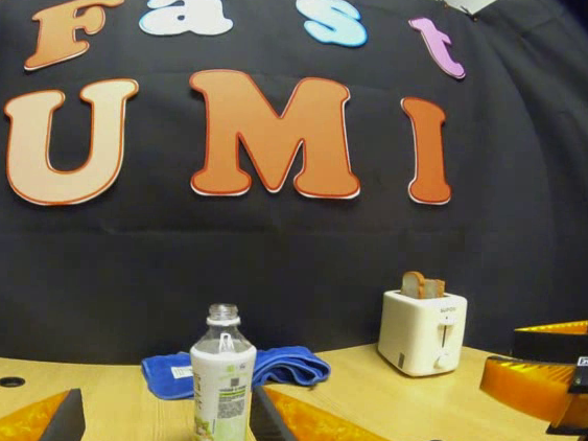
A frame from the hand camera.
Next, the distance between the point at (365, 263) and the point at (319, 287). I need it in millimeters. About 127 mm apart.
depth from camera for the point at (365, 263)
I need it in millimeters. Approximately 743 mm.
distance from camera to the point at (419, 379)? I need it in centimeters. About 54.8 cm from the camera.
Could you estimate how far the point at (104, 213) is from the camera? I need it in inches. Looks like 21.5 in.
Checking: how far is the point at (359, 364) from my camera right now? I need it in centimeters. 64.8 cm from the camera.
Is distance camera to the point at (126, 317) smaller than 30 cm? No.
